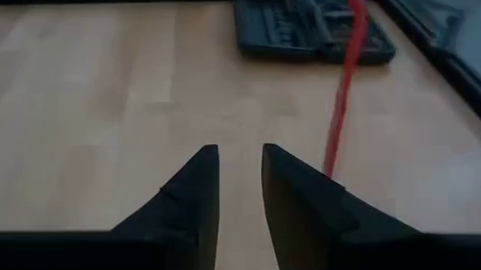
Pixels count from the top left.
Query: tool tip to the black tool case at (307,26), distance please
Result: Approx. 36.4 cm.
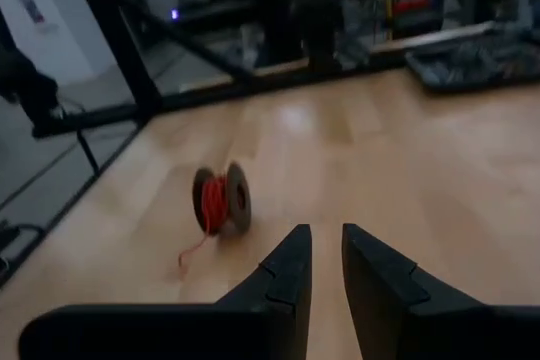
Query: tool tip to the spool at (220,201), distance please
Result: Approx. 19.9 cm.
